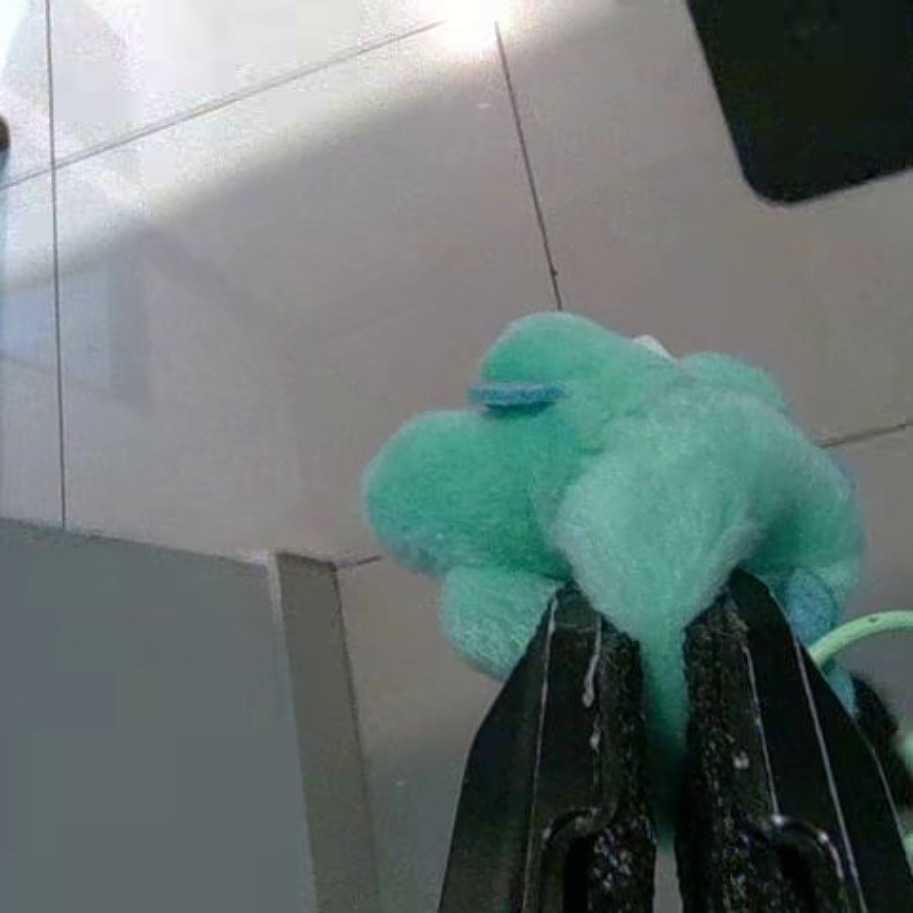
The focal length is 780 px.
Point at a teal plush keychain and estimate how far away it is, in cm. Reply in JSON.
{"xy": [619, 466], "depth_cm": 9.4}
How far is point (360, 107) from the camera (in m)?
0.939
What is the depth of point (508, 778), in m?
0.069
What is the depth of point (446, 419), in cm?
12.5
